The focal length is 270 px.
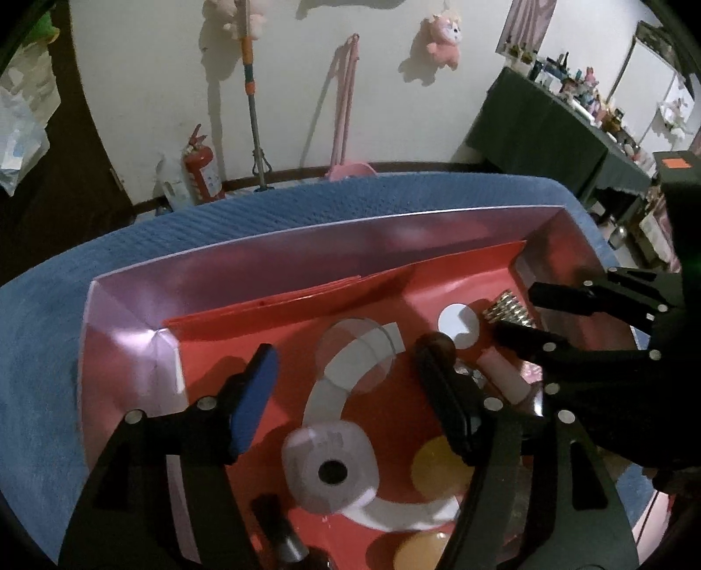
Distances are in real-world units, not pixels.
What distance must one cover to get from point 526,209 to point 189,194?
4.084 ft

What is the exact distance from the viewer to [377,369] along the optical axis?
15.4 cm

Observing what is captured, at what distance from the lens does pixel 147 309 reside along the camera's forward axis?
0.385 feet

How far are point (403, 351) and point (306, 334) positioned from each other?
0.061m

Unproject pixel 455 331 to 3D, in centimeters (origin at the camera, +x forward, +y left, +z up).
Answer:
(17.0, -7.2, -3.4)

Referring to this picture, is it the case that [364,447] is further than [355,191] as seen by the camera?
No

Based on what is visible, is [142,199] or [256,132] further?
[142,199]

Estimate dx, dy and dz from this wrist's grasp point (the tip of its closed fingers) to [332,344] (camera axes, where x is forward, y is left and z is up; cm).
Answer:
(2.7, 0.9, -0.3)

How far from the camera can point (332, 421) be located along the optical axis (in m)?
0.123

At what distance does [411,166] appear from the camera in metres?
1.365

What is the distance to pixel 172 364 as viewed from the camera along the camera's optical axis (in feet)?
0.447

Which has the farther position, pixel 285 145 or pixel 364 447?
pixel 285 145

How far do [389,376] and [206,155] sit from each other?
1101 mm

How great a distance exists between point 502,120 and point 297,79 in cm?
97.4

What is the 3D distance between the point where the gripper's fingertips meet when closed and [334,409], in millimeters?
39

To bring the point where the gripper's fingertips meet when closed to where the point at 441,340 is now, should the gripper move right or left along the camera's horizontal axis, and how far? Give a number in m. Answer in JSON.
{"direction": "right", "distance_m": 0.056}

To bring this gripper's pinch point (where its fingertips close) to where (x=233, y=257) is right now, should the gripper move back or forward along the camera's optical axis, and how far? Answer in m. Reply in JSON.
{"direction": "back", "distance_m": 0.018}

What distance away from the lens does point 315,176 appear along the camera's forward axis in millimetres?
1264

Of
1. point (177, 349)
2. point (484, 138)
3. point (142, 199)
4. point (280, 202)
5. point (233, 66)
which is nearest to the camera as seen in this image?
point (177, 349)

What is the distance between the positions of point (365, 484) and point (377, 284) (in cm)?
11.0

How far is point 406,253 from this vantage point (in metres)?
0.150

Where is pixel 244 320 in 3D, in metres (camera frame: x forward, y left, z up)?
(0.141, 0.057, -0.022)

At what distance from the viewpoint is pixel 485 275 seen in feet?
0.624

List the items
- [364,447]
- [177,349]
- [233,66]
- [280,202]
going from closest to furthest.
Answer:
[364,447] → [177,349] → [280,202] → [233,66]

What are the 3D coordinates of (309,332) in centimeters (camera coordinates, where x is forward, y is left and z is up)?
(15.8, 2.3, -3.1)

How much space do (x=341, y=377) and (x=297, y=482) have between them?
66 mm

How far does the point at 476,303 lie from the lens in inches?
7.07
